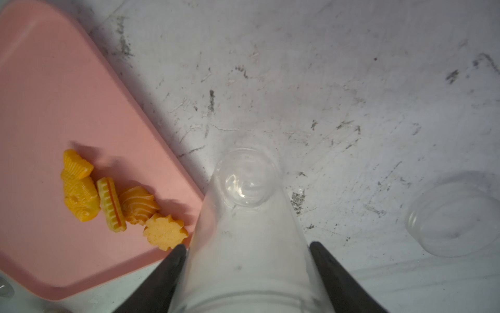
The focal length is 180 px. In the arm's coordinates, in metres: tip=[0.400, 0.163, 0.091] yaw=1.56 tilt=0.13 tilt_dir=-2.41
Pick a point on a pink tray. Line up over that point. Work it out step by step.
Pink tray: at (68, 104)
Spot straight below the gripper: (255, 180)
Gap right in the picture ≈ -0.159 m
Gap up in the picture ≈ 0.062 m
Picture right, in the arm's axes = (cos(yaw), sin(yaw)) = (cos(1.56), sin(1.56)) = (0.011, 1.000)
Picture up, in the arm's axes = (-sin(yaw), cos(yaw)) = (-1.000, 0.011)
Move = gap right · picture right + gap up · picture up = -0.159 · (0.011, 1.000) + 0.062 · (-1.000, 0.011) = (-0.064, -0.158) m
Goal = tip + move = (0.400, 0.163) + (-0.064, -0.158) = (0.336, 0.005) m
Distance to move = √((-0.064)² + (-0.158)²) = 0.170 m
Already lined up (within 0.02 m)? 0.170 ≥ 0.02, so no
